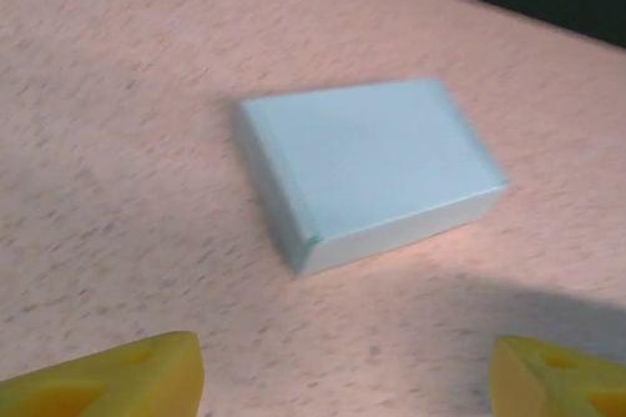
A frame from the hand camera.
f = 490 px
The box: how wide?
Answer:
11.0cm
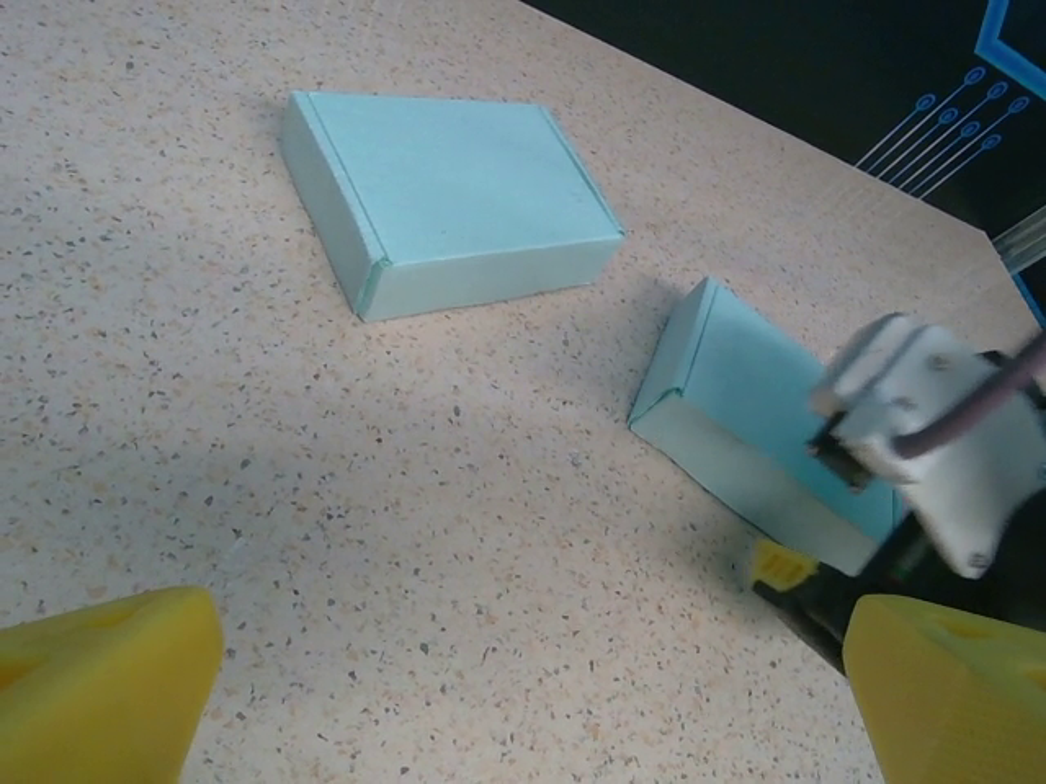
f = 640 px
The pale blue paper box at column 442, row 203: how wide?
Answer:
11.1cm
